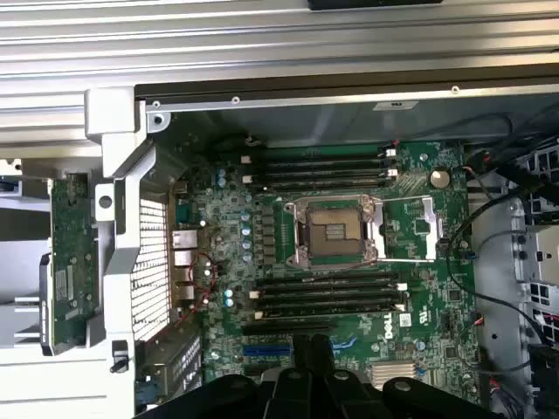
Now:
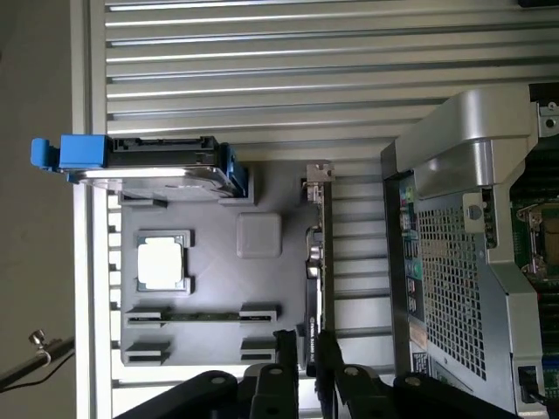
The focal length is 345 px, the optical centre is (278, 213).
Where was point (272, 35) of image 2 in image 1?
[72, 38]
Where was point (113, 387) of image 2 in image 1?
out of view
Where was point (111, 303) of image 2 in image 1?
out of view
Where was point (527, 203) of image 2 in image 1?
[296, 196]
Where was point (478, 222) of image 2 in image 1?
[108, 210]
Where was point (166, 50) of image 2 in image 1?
out of view
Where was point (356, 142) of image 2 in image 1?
hidden
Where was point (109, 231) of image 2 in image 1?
out of view
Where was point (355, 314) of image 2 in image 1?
hidden
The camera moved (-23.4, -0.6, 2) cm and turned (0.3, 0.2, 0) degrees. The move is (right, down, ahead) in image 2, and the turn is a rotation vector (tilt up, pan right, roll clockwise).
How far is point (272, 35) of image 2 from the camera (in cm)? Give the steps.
Match in image 1: (72, 38)
Lens distortion: small
Without the rotation = (72, 38) rotated by (-0.3, -0.2, 0) degrees = (71, 40)
Disparity in x = 71 - 272 = -201 px
Pixels from centre = 71 - 278 = -207 px
Depth = (focal length · move right - pixels from centre · move ahead) / disparity = (345 · (-23.4) - (-207) · 2) / (-201) = (-8073 - (-414)) / (-201) = -7659 / (-201) = 38.1 cm
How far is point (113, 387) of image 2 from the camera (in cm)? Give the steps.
Match in image 1: out of view, so can't triangulate
Depth by eye ≈ 35.7 cm
